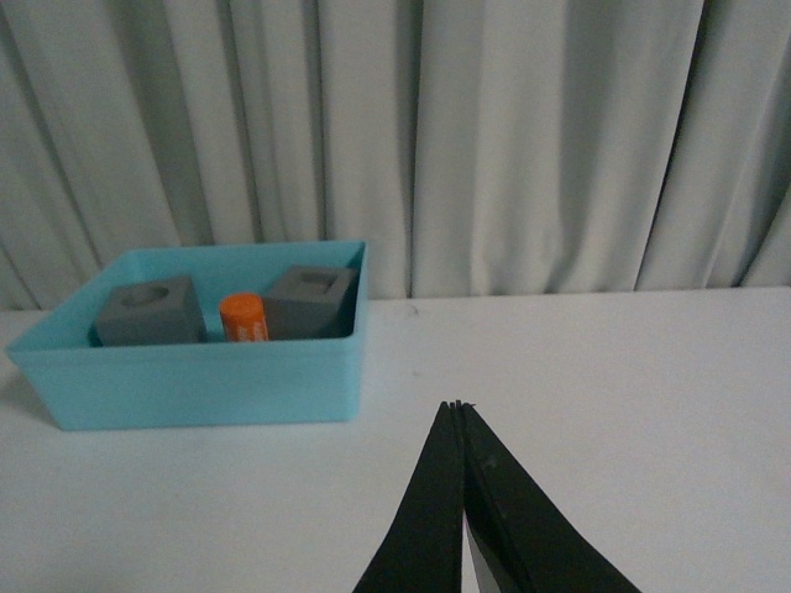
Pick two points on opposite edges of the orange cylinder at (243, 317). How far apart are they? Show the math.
True size ≈ 4.3 cm
Opposite edges: (222, 321), (264, 314)
Size in the image = √((264 - 222)² + (321 - 314)²) = 43 px
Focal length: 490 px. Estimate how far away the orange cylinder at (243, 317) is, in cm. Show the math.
Distance from the camera = focal length × true size / size in the image = 490 × 4.3 / 43 = 49.0 cm
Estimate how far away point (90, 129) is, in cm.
56.5
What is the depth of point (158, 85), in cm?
57.0
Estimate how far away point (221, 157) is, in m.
0.592
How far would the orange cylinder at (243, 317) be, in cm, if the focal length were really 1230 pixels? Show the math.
Distance from the camera = focal length × true size / size in the image = 1230 × 4.3 / 43 = 123.0 cm
